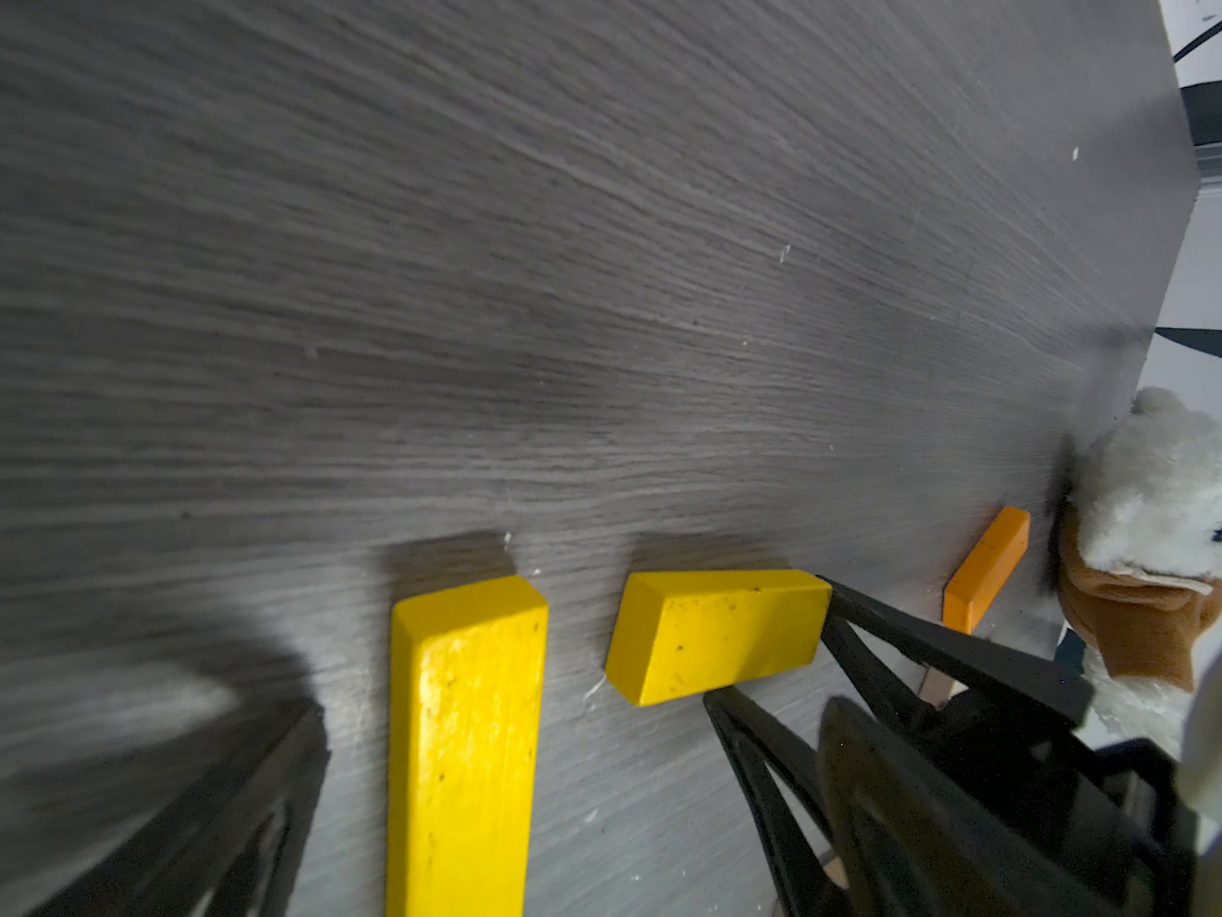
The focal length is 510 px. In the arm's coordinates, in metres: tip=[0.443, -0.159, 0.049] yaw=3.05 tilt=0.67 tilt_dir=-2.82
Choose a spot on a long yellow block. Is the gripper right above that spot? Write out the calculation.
Long yellow block: at (460, 738)
Spot straight below the gripper: (517, 688)
Error right in the picture: about -0.013 m
Error up in the picture: about -0.004 m
Picture right, in the arm's axes = (cos(yaw), sin(yaw)) = (cos(3.05), sin(3.05)) = (-0.996, 0.091)
Picture up, in the arm's axes = (-sin(yaw), cos(yaw)) = (-0.091, -0.996)
Move = error right * picture right + error up * picture up = -0.013 * (-0.996, 0.091) + (-0.004) * (-0.091, -0.996) = (0.013, 0.003) m
Target = tip + move = (0.443, -0.159) + (0.013, 0.003) = (0.456, -0.156) m
Length of the move = sqrt(0.013^2 + 0.003^2) = 0.013 m
Lined up (within 0.02 m)? 0.013 < 0.02, so yes
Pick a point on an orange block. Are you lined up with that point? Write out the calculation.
Orange block: at (984, 568)
Spot straight below the gripper: (517, 688)
Error right in the picture: about 0.325 m
Error up in the picture: about -0.067 m, ignoring height (the point only appears above the landing spot because of the viewpoint)
Picture right, in the arm's axes = (cos(yaw), sin(yaw)) = (cos(3.05), sin(3.05)) = (-0.996, 0.091)
Picture up, in the arm's axes = (-sin(yaw), cos(yaw)) = (-0.091, -0.996)
Move = error right * picture right + error up * picture up = 0.325 * (-0.996, 0.091) + (-0.067) * (-0.091, -0.996) = (-0.318, 0.096) m
Target = tip + move = (0.443, -0.159) + (-0.318, 0.096) = (0.125, -0.063) m
Length of the move = sqrt((-0.318)^2 + 0.096^2) = 0.332 m
Lined up (within 0.02 m)? 0.332 >= 0.02, so no
